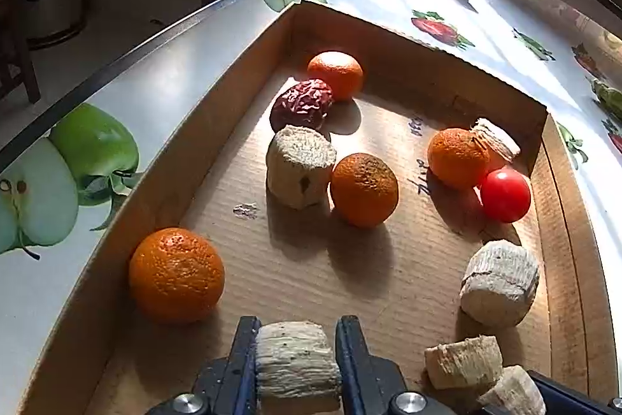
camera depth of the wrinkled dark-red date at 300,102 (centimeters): 18.3
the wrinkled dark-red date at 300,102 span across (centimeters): 3.1
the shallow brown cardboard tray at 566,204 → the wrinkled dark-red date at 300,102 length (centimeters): 16.7
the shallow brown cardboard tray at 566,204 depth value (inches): 7.7
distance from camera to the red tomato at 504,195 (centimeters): 18.6
